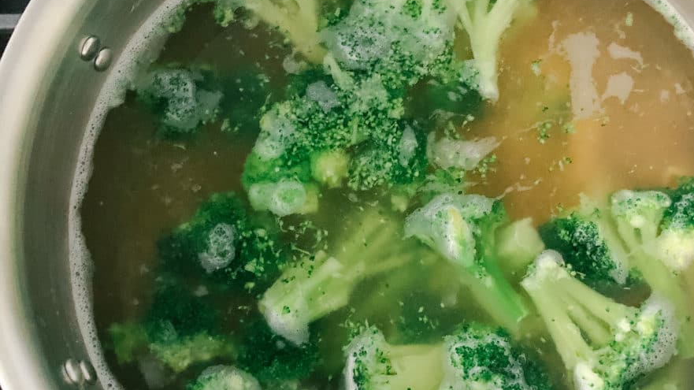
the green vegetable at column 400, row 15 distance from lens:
0.444m
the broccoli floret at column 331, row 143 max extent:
0.066m
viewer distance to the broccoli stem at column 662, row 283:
0.435m
